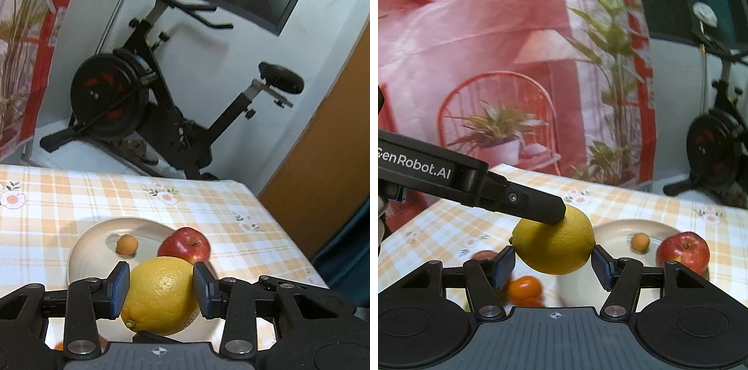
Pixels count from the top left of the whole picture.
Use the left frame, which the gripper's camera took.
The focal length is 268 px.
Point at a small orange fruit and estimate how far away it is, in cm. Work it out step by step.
Location: (127, 244)
Opposite edges: (117, 241), (137, 249)
Size in pixels = sqrt((137 - 117)**2 + (249 - 241)**2) = 22 px
True size ~ 2.8 cm
Depth = focal length * true size / size in pixels = 268 * 2.8 / 22 = 34.1 cm
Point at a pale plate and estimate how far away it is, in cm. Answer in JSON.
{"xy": [94, 238], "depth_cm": 32.6}
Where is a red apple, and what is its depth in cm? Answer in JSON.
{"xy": [183, 246], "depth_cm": 32.1}
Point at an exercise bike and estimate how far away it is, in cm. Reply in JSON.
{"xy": [152, 106], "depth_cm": 122.9}
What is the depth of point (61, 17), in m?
0.688
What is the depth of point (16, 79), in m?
0.678
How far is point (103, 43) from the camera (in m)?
1.362
